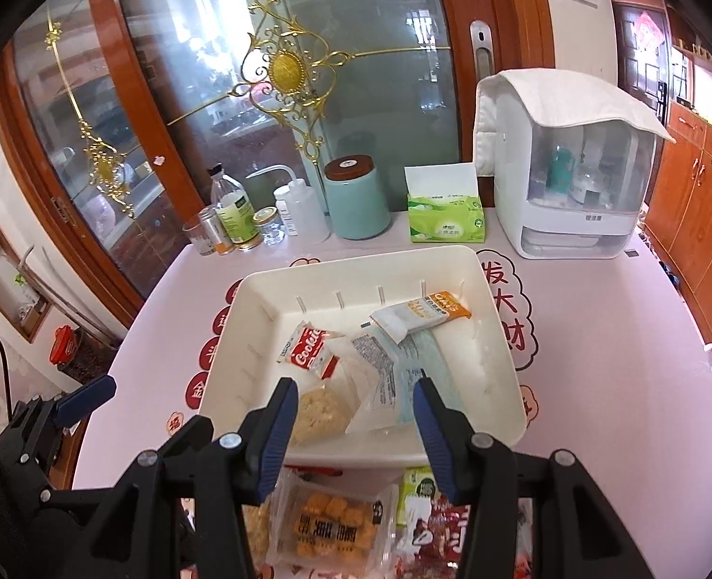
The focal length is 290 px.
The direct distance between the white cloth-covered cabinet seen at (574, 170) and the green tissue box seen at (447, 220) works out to 0.224 meters.
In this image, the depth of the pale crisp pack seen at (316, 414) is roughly 0.287 meters.
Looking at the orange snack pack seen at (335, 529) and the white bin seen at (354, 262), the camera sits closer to the orange snack pack.
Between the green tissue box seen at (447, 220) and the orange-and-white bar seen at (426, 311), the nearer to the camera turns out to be the orange-and-white bar.
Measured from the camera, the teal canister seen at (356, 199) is 0.474 meters away.
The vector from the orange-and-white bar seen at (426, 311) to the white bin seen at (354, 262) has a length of 0.108 meters.
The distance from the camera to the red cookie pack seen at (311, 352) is 0.364 meters.
